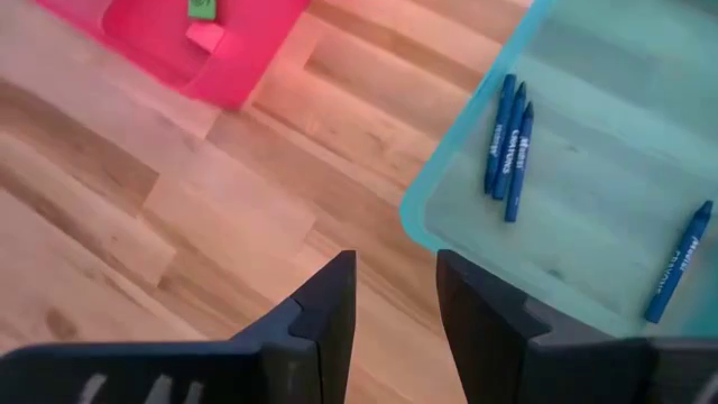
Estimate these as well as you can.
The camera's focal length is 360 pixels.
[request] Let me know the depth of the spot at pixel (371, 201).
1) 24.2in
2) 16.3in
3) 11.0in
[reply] 3
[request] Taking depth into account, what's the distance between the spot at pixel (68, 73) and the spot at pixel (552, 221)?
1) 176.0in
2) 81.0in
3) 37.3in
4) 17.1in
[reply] 4
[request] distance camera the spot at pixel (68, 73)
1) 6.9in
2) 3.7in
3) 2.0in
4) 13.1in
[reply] 4
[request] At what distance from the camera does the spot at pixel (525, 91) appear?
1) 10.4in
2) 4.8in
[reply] 1
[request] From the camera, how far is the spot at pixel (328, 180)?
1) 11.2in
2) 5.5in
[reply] 1
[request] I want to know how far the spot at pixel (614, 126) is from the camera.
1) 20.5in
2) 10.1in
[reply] 2
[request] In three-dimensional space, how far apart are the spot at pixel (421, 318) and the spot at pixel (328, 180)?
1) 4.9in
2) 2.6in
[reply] 1
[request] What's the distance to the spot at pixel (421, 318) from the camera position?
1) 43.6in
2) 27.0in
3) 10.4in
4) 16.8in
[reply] 3
